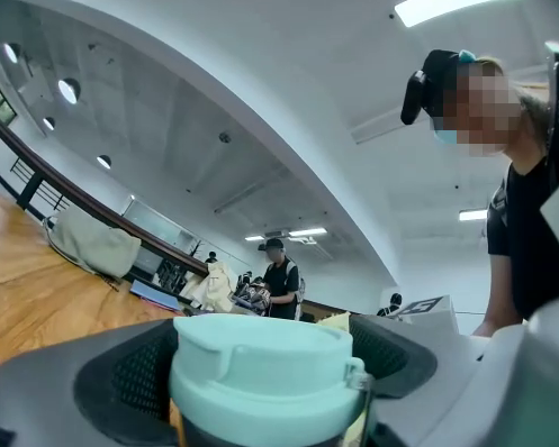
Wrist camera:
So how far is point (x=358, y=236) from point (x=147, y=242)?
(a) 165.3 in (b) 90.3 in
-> b
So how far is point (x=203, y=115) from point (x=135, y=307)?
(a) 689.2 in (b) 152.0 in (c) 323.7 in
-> b
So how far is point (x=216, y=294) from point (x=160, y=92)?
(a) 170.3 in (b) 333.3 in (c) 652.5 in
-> a
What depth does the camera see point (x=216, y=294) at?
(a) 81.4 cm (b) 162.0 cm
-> a
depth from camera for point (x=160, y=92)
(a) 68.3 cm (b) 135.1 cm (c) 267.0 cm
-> c
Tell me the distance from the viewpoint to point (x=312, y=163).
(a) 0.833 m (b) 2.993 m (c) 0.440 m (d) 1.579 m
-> d
